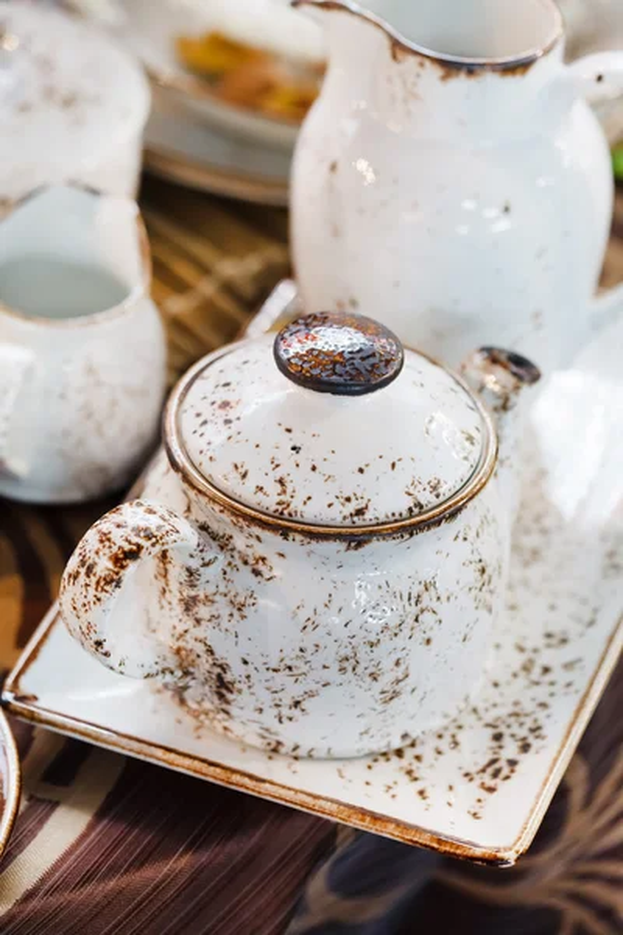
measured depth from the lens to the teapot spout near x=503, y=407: 56.2 cm
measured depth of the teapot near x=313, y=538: 48.2 cm
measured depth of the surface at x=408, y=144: 60.8 cm
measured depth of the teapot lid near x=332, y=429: 49.1 cm
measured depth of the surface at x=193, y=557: 49.8 cm
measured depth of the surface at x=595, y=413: 69.8 cm
